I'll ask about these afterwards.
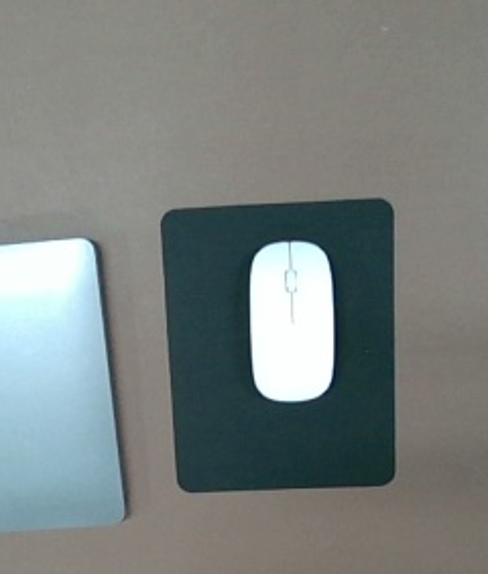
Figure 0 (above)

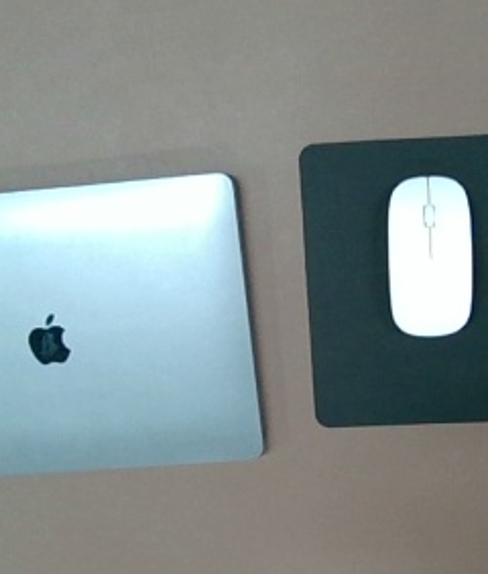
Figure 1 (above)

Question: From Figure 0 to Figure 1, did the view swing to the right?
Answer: no

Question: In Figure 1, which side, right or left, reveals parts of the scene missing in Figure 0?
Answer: left

